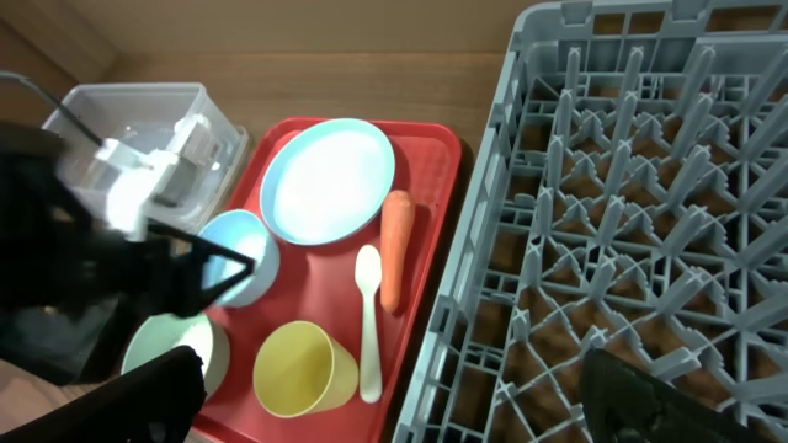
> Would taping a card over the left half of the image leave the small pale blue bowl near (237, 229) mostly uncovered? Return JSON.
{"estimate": "no"}
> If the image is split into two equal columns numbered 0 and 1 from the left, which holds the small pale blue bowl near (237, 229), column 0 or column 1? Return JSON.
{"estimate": "column 0"}
